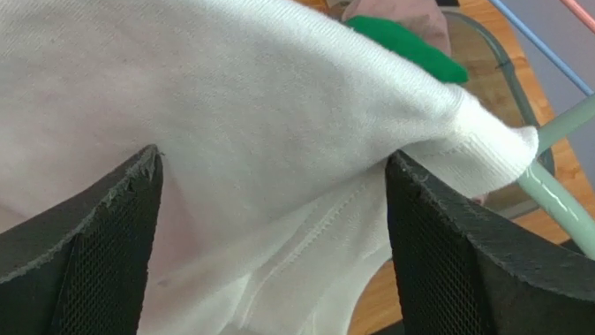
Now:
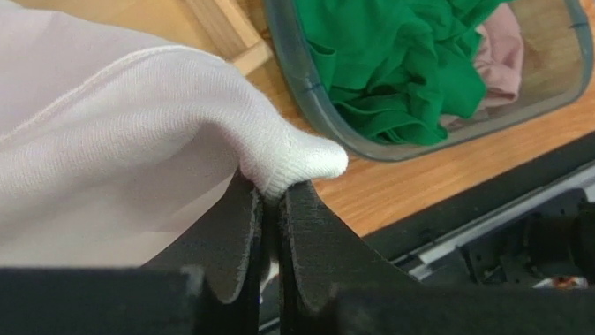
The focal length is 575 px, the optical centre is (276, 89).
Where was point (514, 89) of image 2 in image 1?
[480, 196]
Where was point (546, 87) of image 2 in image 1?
[512, 195]
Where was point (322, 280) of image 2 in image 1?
on the gripper
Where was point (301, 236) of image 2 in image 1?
on the gripper
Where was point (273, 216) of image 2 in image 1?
on the gripper
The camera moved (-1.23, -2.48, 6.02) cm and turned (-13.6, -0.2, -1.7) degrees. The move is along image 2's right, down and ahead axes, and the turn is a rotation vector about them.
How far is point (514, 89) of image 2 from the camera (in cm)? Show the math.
In image 1: (480, 196)
Lens distortion: small
With the camera's turn undone = (480, 196) rotated by (13.6, 0.2, 1.7) degrees = (478, 64)
Shift in x = 478 - 514 = -36 px
Pixels from centre = 478 - 276 = 202 px
Depth = (focal length × move right - pixels from centre × move ahead) / shift = (575 × (-1.23) - 202 × 6.02) / (-36) = (-707.25 - 1216.04) / (-36) = -1923.29 / (-36) = 53.4 cm
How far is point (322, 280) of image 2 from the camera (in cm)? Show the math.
In image 1: it moves with the camera, so can't triangulate
Depth ≈ 7.1 cm
